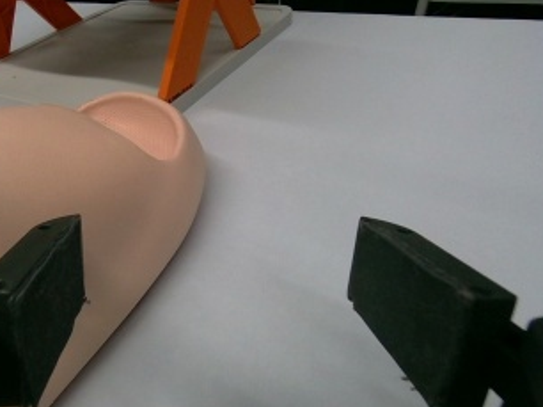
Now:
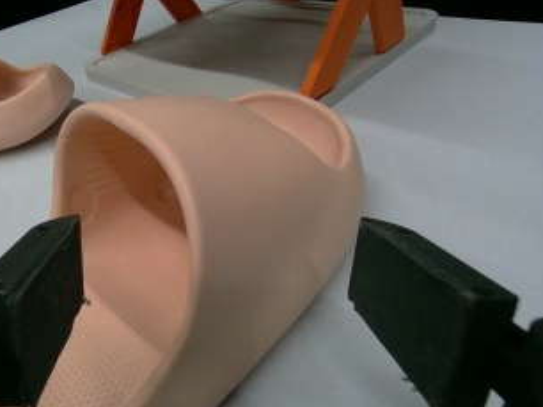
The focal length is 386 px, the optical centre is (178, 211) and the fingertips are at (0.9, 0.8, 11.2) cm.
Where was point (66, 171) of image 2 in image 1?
out of view
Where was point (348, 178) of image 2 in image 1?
[181, 170]
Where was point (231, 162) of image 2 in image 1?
[39, 167]
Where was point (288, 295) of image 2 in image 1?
[122, 284]
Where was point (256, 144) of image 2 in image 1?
[73, 147]
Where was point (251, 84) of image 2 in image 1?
[121, 86]
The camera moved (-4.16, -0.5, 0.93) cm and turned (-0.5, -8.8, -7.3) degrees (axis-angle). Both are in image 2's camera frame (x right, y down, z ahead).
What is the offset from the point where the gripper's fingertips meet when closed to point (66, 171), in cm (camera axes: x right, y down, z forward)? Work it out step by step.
In image 1: out of view, so can't triangulate
Estimated depth: about 15.5 cm
Right of the camera = (x - centre x) * depth / focal length = (66 - 178) * 15.5 / 386 = -4.5 cm
Down from the camera = (y - centre y) * depth / focal length = (171 - 211) * 15.5 / 386 = -1.6 cm
Offset = (right, down, depth) - fingertips = (-4.5, -1.6, 15.5) - (0.9, 0.8, 11.2) = (-5.4, -2.4, 4.3) cm
Would closing now pinch that exact spot? no
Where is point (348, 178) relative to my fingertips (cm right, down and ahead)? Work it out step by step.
In image 1: (181, 170)
Lens distortion: small
Corrected for the turn = (181, 170) rotated by (0.5, 8.8, 7.3) degrees = (246, 171)
Parallax in x = 246 - 348 = -102 px
Pixels from centre = 246 - 178 = 68 px
Depth = (focal length * move right - pixels from centre * move ahead) / parallax = (386 * (-4.16) - 68 * 0.93) / (-102) = (-1605.76 - 63.24) / (-102) = -1669 / (-102) = 16.4 cm
Right of the camera = (x - centre x) * depth / focal length = (348 - 178) * 16.4 / 386 = 7.2 cm
Down from the camera = (y - centre y) * depth / focal length = (178 - 211) * 16.4 / 386 = -1.4 cm
Offset = (right, down, depth) - fingertips = (7.2, -1.4, 16.4) - (0.9, 0.8, 11.2) = (6.3, -2.2, 5.2) cm
Would closing now pinch that exact spot? no
